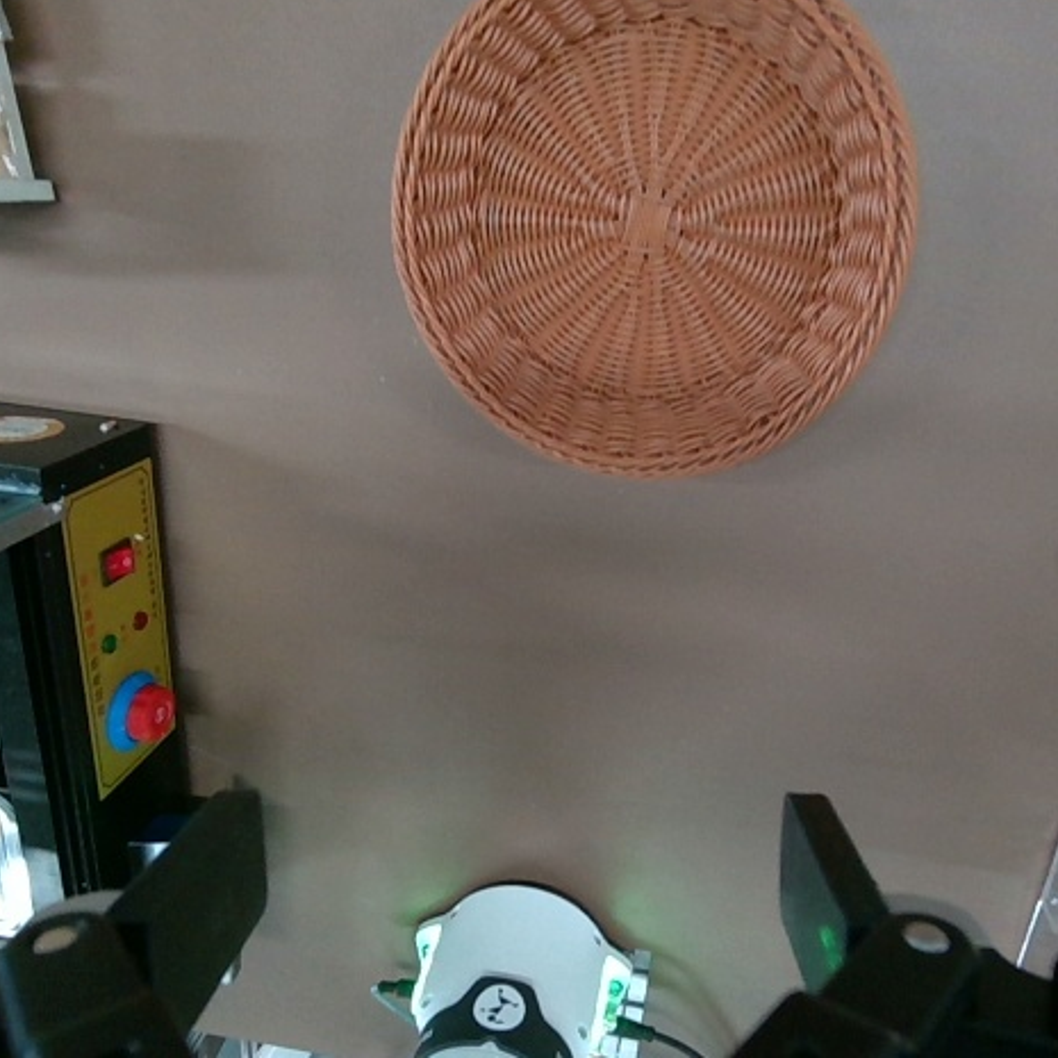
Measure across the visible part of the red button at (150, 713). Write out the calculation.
Actual span ≈ 4.2 cm
Edges: (150, 685), (150, 742)
Span in pixels = 742 − 685 = 57 px
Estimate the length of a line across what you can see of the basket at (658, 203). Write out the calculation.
Actual span ≈ 29.3 cm
Edges: (394, 221), (913, 221)
Span in pixels = 913 − 394 = 519 px
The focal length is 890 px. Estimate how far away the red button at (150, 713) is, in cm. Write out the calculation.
Depth = focal length × actual span ÷ span in pixels = 890 × 4.2 ÷ 57 = 65.6 cm
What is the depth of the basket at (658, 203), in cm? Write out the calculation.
Depth = focal length × actual span ÷ span in pixels = 890 × 29.3 ÷ 519 = 50.2 cm
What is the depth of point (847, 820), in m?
0.677
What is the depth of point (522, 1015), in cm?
62.3
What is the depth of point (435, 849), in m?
0.744
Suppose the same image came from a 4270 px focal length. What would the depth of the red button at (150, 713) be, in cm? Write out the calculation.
Depth = focal length × actual span ÷ span in pixels = 4270 × 4.2 ÷ 57 = 314.6 cm
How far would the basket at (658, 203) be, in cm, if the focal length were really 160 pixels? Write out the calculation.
Depth = focal length × actual span ÷ span in pixels = 160 × 29.3 ÷ 519 = 9.0 cm
